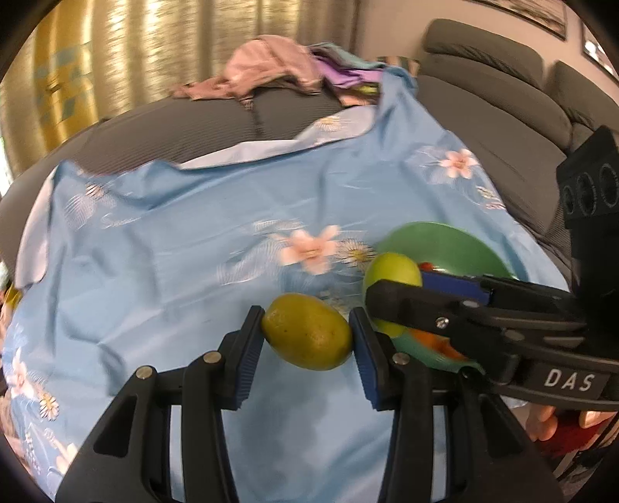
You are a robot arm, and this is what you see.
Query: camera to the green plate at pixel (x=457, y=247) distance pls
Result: 29.7 cm.
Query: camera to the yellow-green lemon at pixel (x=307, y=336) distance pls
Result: 9.7 cm.
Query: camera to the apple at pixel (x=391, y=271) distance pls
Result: 12.2 cm.
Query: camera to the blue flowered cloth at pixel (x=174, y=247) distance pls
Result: 33.3 cm.
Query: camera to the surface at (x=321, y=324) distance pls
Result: 10.0 cm.
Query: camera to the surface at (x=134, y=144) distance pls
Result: 34.9 cm.
